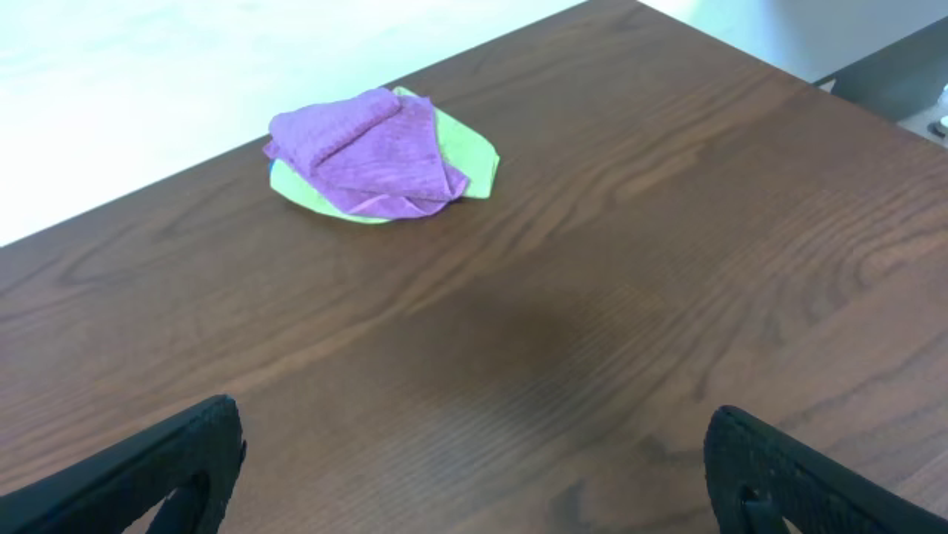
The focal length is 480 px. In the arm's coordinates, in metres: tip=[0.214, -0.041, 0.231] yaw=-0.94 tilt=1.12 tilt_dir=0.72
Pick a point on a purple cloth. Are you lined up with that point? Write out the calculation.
Purple cloth: at (357, 143)
Going straight down, the gripper lands: below the image
Gap right in the image ≈ -0.139 m
Gap up in the image ≈ 0.344 m
Image right, in the arm's axes = (cos(yaw), sin(yaw)) = (cos(-0.94), sin(-0.94)) = (0.590, -0.808)
Image up, in the arm's axes = (-sin(yaw), cos(yaw)) = (0.808, 0.590)
Move = gap right × image right + gap up × image up = -0.139 × (0.590, -0.808) + 0.344 × (0.808, 0.590) = (0.196, 0.315) m
Target = tip + move = (0.214, -0.041) + (0.196, 0.315) = (0.410, 0.274) m
Distance to move = √(0.196² + 0.315²) = 0.371 m
Lined up (within 0.02 m)? 0.371 ≥ 0.02, so no
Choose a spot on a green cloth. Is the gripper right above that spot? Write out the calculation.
Green cloth: at (468, 153)
Going straight down, the gripper lands: below the image
Gap right in the image ≈ -0.040 m
Gap up in the image ≈ 0.360 m
Image right, in the arm's axes = (cos(yaw), sin(yaw)) = (cos(-0.94), sin(-0.94)) = (0.590, -0.808)
Image up, in the arm's axes = (-sin(yaw), cos(yaw)) = (0.808, 0.590)
Move = gap right × image right + gap up × image up = -0.040 × (0.590, -0.808) + 0.360 × (0.808, 0.590) = (0.267, 0.245) m
Target = tip + move = (0.214, -0.041) + (0.267, 0.245) = (0.481, 0.204) m
Distance to move = √(0.267² + 0.245²) = 0.362 m
Lined up (within 0.02 m)? 0.362 ≥ 0.02, so no
